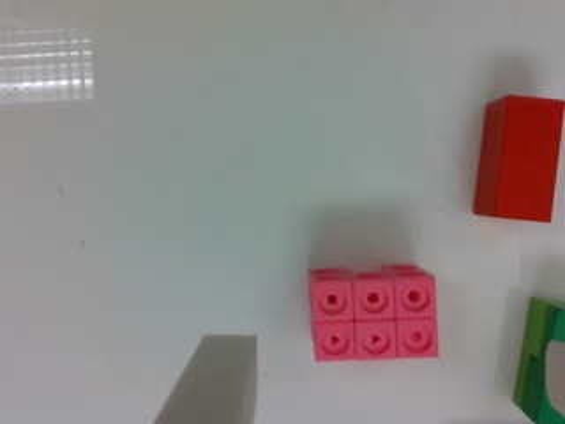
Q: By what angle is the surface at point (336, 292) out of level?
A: 16 deg
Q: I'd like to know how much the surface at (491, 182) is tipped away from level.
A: 87 deg
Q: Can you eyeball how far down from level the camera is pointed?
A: 87 deg
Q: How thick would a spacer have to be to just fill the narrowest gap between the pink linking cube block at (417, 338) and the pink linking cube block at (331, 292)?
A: 22 mm
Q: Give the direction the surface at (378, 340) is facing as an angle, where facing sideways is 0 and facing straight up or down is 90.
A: 84 deg
